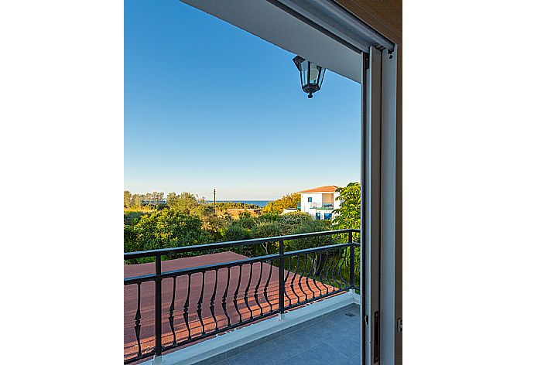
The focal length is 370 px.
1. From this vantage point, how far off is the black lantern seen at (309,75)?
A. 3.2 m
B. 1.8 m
A.
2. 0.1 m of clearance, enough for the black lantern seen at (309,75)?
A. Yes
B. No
B.
